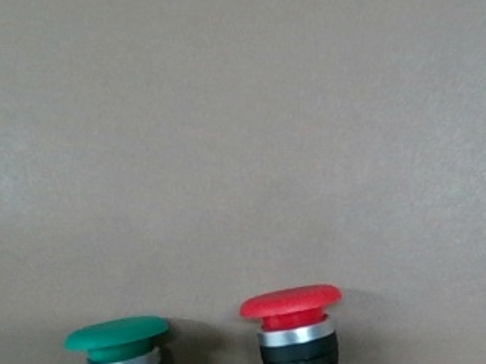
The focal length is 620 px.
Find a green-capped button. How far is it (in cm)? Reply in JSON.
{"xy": [127, 337], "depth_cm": 22.9}
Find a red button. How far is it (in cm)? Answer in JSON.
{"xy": [291, 308], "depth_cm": 22.1}
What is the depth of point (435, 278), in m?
0.247
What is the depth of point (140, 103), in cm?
25.5
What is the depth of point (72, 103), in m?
0.257
